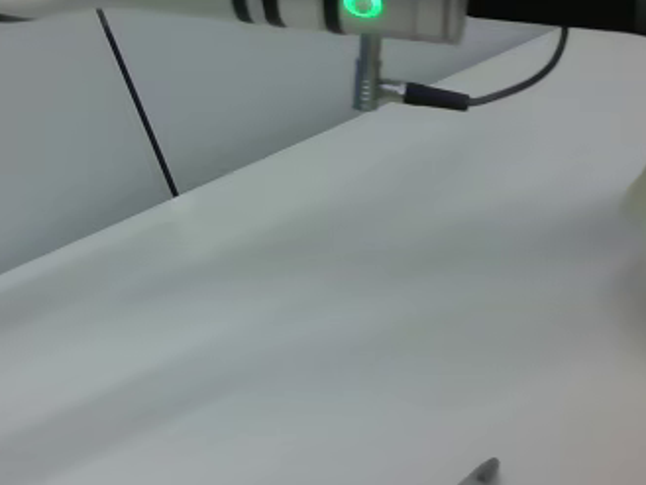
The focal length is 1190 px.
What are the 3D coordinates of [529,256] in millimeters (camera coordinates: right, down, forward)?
(97, 6, 572)

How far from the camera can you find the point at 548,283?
1.775ft

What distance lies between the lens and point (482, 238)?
60.8 cm

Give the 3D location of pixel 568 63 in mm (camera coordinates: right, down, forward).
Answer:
(166, -121, 817)

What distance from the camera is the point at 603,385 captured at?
453 millimetres

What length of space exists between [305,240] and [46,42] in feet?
0.83

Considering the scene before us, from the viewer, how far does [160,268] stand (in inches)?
28.33

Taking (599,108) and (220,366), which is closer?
(220,366)

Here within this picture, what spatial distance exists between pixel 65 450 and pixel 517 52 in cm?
48.7

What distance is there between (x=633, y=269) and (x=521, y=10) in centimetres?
15.2

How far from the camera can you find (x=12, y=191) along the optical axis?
0.82 meters

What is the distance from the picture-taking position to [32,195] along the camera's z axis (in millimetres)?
824

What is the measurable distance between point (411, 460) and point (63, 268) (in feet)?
1.28

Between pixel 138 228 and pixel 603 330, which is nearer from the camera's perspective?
pixel 603 330

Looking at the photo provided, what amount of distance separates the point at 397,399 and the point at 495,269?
10.7 cm

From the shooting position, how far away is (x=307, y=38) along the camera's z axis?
0.86 m

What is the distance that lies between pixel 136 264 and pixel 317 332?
0.666 ft

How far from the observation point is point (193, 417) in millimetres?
534

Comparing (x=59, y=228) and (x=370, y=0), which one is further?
(x=59, y=228)

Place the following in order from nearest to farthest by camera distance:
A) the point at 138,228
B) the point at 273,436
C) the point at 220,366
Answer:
the point at 273,436 < the point at 220,366 < the point at 138,228

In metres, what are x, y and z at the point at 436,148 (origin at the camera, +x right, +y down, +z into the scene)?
(0.072, -0.059, 0.752)

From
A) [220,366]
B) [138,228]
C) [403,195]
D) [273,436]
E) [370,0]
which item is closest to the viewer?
[370,0]

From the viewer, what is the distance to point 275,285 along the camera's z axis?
63.8 cm
